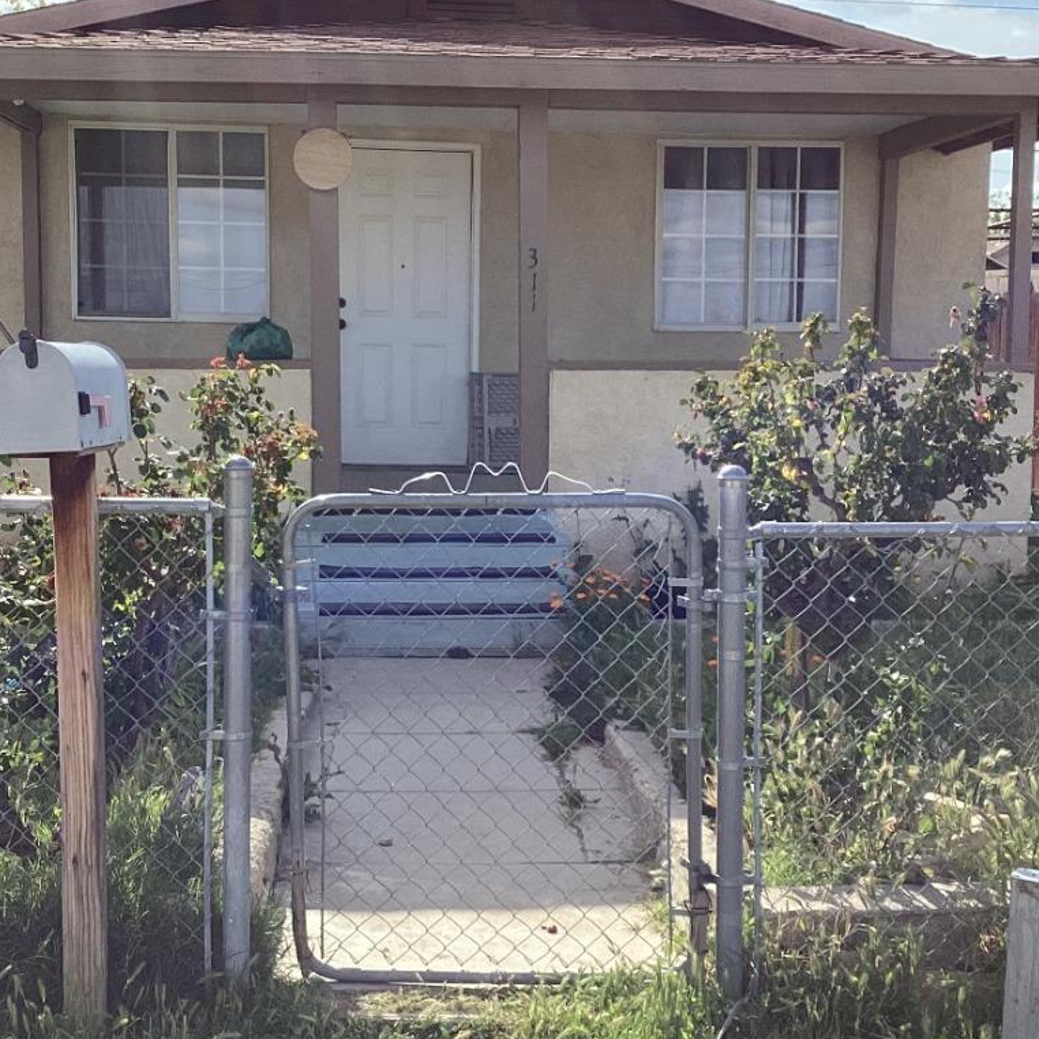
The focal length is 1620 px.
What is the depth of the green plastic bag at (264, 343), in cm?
1028.1
